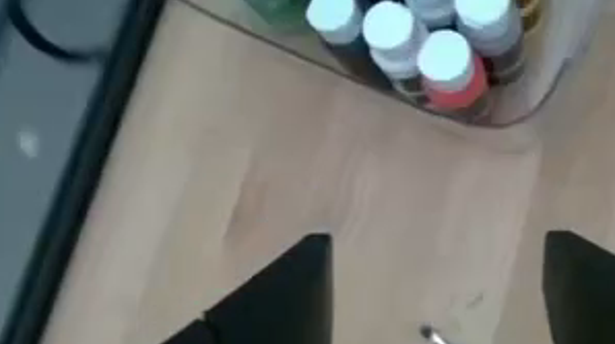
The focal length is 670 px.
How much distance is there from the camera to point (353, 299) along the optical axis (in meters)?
0.418

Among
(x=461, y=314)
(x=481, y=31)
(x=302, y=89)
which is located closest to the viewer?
(x=481, y=31)

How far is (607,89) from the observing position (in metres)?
0.387

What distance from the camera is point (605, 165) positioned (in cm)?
37.9

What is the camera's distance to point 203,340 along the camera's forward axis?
0.071m

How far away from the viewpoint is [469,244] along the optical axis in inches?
15.74

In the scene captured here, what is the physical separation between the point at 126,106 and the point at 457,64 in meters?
0.278

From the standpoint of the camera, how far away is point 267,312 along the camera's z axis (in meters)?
0.077

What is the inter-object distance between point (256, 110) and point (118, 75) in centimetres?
10.9

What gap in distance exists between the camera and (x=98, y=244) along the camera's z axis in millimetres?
492

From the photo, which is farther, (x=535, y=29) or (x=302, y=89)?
(x=302, y=89)

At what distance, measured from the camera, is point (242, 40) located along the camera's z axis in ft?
1.588

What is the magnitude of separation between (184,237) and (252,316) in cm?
40.1

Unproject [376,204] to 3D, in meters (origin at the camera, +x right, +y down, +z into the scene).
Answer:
(0.045, 0.021, 0.425)

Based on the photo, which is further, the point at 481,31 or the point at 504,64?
the point at 504,64

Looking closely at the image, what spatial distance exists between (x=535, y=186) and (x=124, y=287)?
28.4 cm

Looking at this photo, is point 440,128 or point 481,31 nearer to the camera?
point 481,31

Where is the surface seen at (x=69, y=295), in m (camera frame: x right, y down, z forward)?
(-0.166, 0.087, 0.492)

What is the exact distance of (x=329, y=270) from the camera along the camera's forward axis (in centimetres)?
9.4

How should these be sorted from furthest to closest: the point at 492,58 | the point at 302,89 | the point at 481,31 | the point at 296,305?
the point at 302,89
the point at 492,58
the point at 481,31
the point at 296,305

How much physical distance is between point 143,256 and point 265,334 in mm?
420

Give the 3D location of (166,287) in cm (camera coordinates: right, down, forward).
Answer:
(-9.4, 7.7, 46.6)

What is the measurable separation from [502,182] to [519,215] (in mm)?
22
